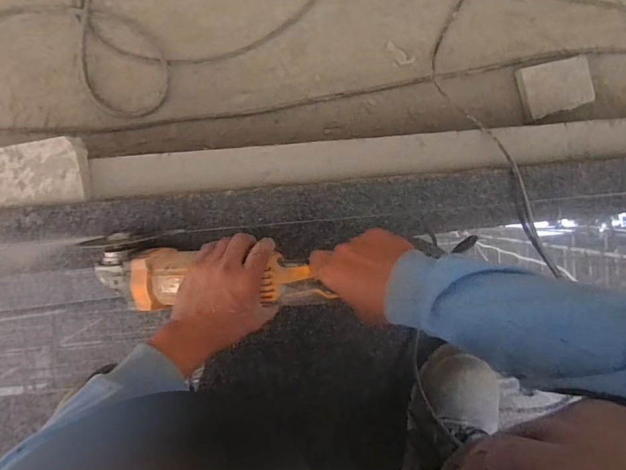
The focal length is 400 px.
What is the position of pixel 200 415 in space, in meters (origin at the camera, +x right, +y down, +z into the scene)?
(-0.152, 0.244, 0.574)

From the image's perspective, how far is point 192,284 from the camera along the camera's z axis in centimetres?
43.5

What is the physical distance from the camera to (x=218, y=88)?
0.726 m

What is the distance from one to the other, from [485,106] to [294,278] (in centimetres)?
55.3

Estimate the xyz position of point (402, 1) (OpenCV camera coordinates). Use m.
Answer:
(0.168, -0.439, 0.724)

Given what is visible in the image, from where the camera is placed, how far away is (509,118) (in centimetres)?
75.3

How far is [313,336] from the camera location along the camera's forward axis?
58.4 cm

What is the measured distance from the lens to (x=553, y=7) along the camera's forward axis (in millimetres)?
753

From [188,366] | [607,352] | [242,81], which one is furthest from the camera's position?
[242,81]

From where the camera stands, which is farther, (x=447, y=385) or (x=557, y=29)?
(x=557, y=29)

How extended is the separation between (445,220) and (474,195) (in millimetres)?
56

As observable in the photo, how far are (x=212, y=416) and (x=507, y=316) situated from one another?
433mm

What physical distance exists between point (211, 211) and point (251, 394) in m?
0.260

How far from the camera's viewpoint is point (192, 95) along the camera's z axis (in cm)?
72.6

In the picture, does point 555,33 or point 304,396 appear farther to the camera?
point 555,33

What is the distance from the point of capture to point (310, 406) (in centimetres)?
58.4

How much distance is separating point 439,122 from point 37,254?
0.685 metres

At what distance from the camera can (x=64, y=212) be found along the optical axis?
1.829 feet

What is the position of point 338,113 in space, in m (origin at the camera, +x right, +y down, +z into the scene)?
(0.049, -0.232, 0.753)

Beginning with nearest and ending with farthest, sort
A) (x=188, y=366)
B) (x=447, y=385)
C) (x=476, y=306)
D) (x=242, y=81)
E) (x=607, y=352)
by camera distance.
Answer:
(x=607, y=352) → (x=476, y=306) → (x=188, y=366) → (x=447, y=385) → (x=242, y=81)

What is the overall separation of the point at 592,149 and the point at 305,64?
0.507 m

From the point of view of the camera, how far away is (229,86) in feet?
2.391
